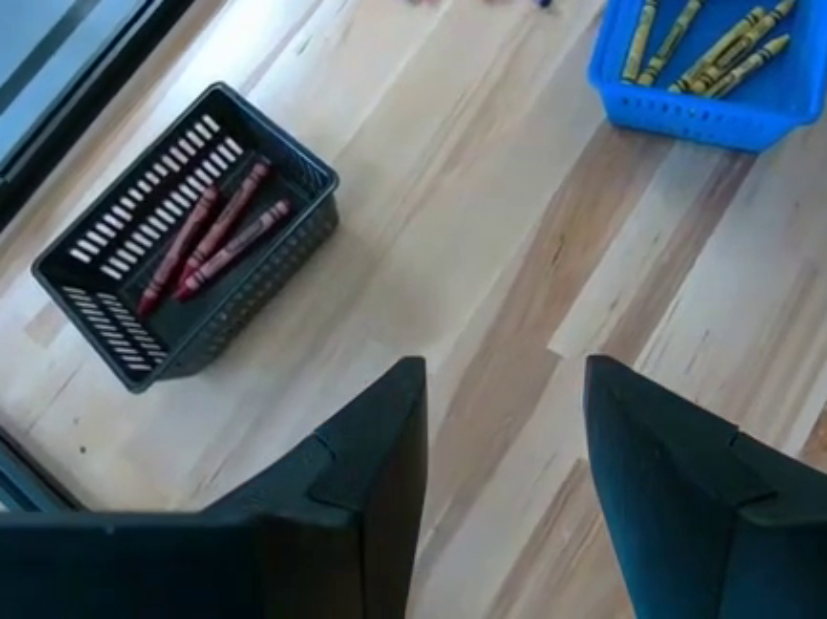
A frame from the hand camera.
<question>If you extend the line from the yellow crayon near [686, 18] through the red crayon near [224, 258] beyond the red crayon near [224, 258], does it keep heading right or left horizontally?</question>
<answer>left</answer>
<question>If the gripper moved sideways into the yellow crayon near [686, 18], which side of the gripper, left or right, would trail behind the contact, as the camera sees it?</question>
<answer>left</answer>
